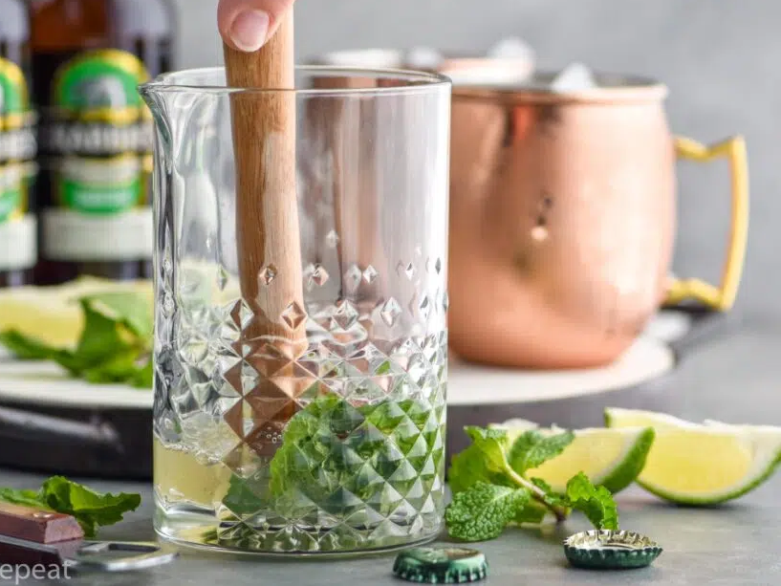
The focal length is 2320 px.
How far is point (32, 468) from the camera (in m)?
0.819
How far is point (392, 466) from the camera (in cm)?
69.7
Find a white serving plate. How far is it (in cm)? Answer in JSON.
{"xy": [55, 388], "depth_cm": 84.5}
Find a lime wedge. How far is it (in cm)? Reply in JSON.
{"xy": [39, 311], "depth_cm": 92.9}
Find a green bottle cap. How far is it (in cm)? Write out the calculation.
Pixel: (610, 550)
Edges: (564, 549), (661, 551)
Size in pixels = sqrt((661 - 564)^2 + (551 - 549)^2) = 97 px
True size ≈ 3.0 cm
Distance from the camera = focal length * true size / size in pixels = 2320 * 3.0 / 97 = 71.8 cm
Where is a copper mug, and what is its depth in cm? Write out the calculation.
Pixel: (572, 221)
Edges: (501, 365), (636, 80)
Size in pixels = sqrt((636 - 501)^2 + (365 - 80)^2) = 315 px
True size ≈ 11.9 cm
Distance from the camera = focal length * true size / size in pixels = 2320 * 11.9 / 315 = 87.6 cm
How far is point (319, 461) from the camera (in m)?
0.688
